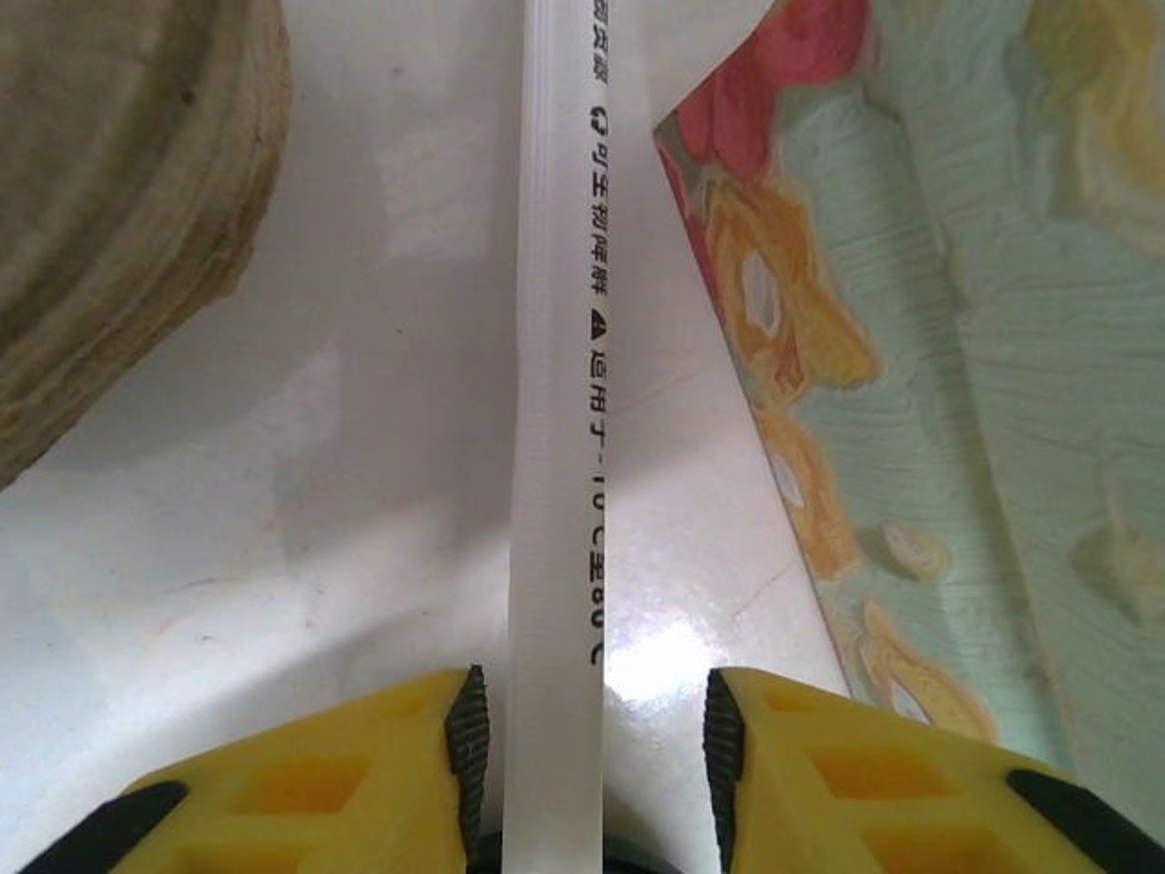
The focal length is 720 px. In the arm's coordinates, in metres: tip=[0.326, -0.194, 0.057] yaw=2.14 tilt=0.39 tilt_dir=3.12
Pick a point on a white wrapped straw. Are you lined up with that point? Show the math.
White wrapped straw: at (556, 365)
Spot straight below the gripper: (595, 702)
Offset right in the picture ~ -0.006 m
Offset up in the picture ~ 0.044 m
Picture right, in the arm's axes = (cos(yaw), sin(yaw)) = (cos(2.14), sin(2.14)) = (-0.539, 0.842)
Picture up, in the arm's axes = (-sin(yaw), cos(yaw)) = (-0.842, -0.539)
Move = offset right * picture right + offset up * picture up = -0.006 * (-0.539, 0.842) + 0.044 * (-0.842, -0.539) = (-0.034, -0.029) m
New position = tip + move = (0.326, -0.194) + (-0.034, -0.029) = (0.292, -0.223) m
Length of the move = sqrt((-0.034)**2 + (-0.029)**2) = 0.045 m
Lined up (within 0.02 m)? 0.045 >= 0.02, so no
